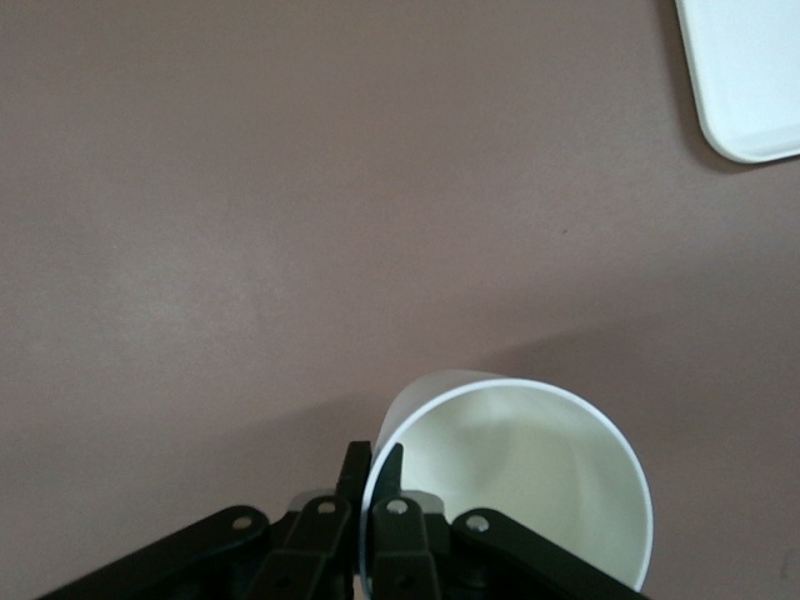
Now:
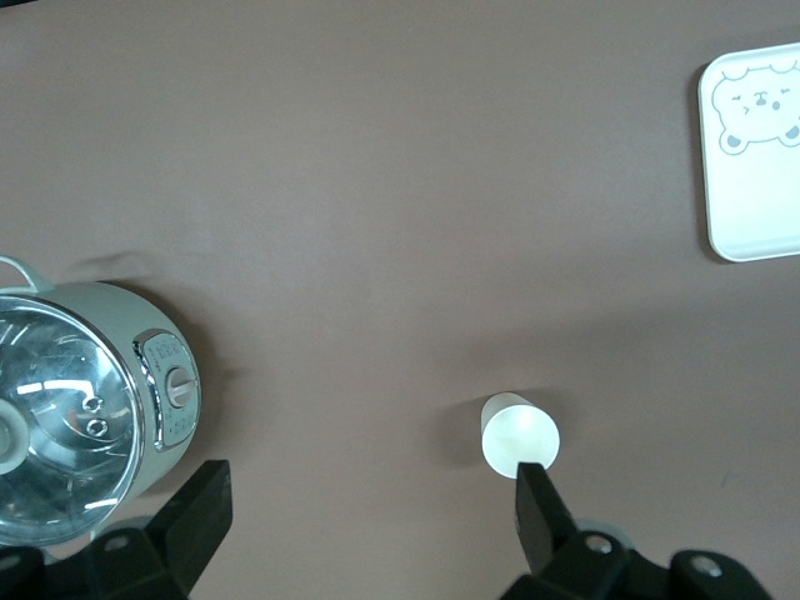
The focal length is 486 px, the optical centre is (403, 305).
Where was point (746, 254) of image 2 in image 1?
[774, 148]
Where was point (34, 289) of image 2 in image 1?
out of view
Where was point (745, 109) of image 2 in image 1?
out of view
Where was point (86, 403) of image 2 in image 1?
out of view
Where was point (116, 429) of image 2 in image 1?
out of view
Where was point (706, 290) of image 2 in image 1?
[709, 222]
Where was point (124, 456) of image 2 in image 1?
out of view
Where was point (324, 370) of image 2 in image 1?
[35, 424]
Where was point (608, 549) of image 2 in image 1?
on the gripper
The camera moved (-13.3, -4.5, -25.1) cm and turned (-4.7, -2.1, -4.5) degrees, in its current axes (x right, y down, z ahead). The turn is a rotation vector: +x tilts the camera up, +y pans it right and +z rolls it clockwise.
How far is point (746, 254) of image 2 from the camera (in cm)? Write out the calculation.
Same point in image 1: (774, 148)
Lens distortion: small
Corrected for the turn = (774, 148) rotated by (4.7, 2.1, 4.5) degrees = (828, 130)
Shift in y = 130 - 254 = -124 px
Pixels from centre = 130 - 305 = -175 px
Depth = (focal length × move down - pixels from centre × move ahead) / shift = (486 × (-4.5) - (-175) × (-25.1)) / (-124) = (-2187 - 4392.5) / (-124) = -6579.5 / (-124) = 53.1 cm
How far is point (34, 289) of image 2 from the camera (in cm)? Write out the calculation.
Same point in image 1: out of view, so can't triangulate
Estimated depth ≈ 46.0 cm
